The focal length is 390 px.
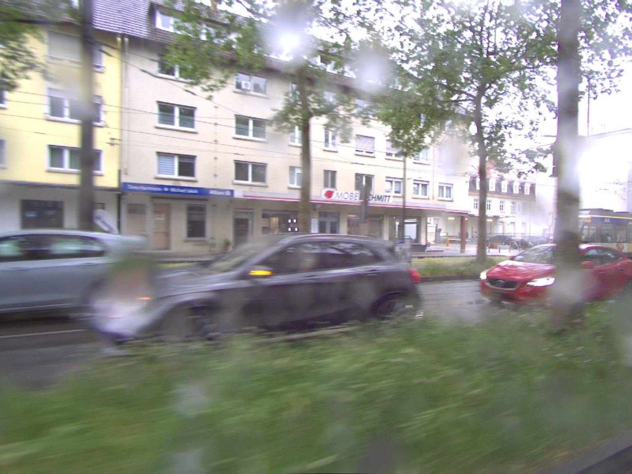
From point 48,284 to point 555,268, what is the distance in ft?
24.5

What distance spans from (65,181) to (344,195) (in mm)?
16223

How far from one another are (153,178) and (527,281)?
807 inches

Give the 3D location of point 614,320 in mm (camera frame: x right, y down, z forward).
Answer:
(3756, 1010, 4708)

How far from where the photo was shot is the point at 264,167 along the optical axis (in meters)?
25.7

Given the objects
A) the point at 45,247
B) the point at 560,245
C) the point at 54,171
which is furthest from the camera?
the point at 54,171

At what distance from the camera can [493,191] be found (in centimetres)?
7424

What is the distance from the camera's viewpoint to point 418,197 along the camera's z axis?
3165 cm

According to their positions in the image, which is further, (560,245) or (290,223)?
(290,223)

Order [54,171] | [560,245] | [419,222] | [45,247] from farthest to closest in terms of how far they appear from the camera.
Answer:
1. [419,222]
2. [54,171]
3. [45,247]
4. [560,245]

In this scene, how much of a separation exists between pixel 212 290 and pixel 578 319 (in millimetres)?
4299

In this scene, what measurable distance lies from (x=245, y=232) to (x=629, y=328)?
84.5 ft

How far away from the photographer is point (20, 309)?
6232 mm

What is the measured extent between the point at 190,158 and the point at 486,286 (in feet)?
65.0

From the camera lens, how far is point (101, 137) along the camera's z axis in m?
21.4

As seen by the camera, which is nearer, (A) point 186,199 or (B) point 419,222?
(A) point 186,199

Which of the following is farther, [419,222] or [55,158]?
[419,222]

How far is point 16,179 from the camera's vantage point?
19.8 meters

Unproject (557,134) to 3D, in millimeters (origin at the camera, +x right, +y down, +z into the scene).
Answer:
(2893, -1177, 4532)

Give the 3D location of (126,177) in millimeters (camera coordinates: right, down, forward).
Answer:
(-10414, -3162, 21988)

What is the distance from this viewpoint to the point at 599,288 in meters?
8.36

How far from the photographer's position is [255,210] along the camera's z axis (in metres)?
25.4

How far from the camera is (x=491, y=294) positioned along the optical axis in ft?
26.9
